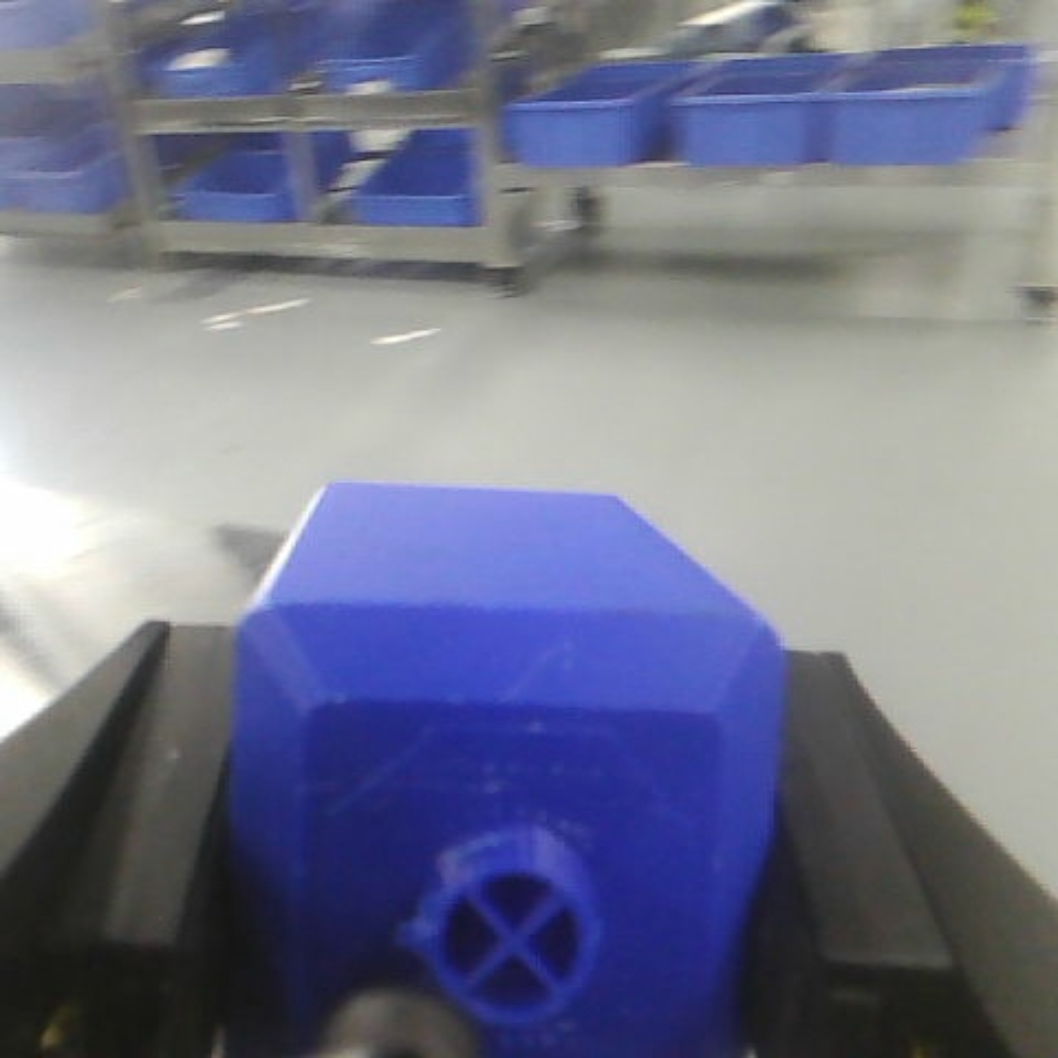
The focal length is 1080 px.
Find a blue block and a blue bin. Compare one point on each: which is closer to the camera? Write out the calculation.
Blue block: pixel (505, 710), depth ≈ 7.7 cm
Blue bin: pixel (605, 120), depth ≈ 279.0 cm
Depths: 7.7 < 279.0
Answer: blue block
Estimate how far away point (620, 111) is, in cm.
275.7
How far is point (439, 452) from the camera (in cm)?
233.0
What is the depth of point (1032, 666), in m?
1.551
